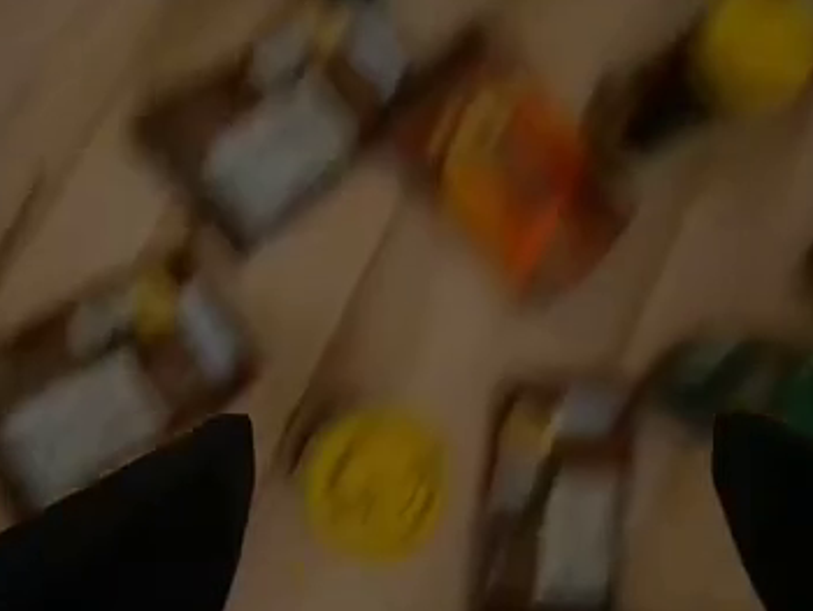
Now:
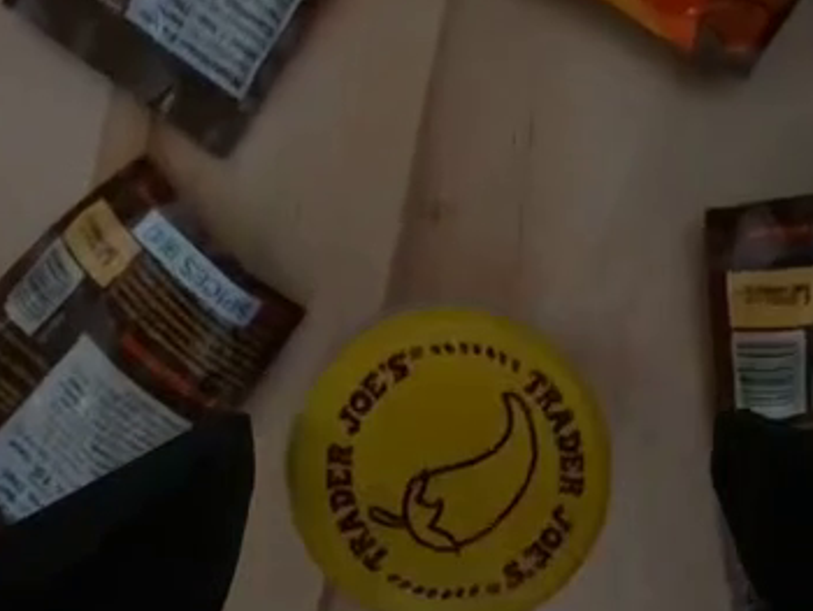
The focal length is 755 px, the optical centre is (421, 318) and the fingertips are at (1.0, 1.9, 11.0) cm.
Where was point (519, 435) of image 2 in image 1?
[407, 485]
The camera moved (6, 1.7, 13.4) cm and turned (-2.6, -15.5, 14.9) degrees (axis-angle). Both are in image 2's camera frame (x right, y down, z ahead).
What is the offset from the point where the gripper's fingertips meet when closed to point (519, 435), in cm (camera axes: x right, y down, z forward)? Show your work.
Match in image 1: (407, 485)
Lens distortion: small
Corrected for the turn = (407, 485) rotated by (2.6, 15.5, -14.9) degrees = (653, 426)
Parallax in x = 653 - 519 = 134 px
Pixels from centre = 653 - 421 = 232 px
Depth = (focal length * move right - pixels from centre * move ahead) / parallax = (755 * 6 - 232 * 13.4) / 134 = (4530 - 3108.8) / 134 = 1421.2 / 134 = 10.6 cm
Right of the camera = (x - centre x) * depth / focal length = (519 - 421) * 10.6 / 755 = 1.4 cm
Down from the camera = (y - centre y) * depth / focal length = (435 - 318) * 10.6 / 755 = 1.6 cm
From the fingertips = (right, down, depth) - fingertips = (1.4, 1.6, 10.6) - (1.0, 1.9, 11.0) = (0.4, -0.3, -0.4) cm
Would the fingertips close on that exact spot? yes
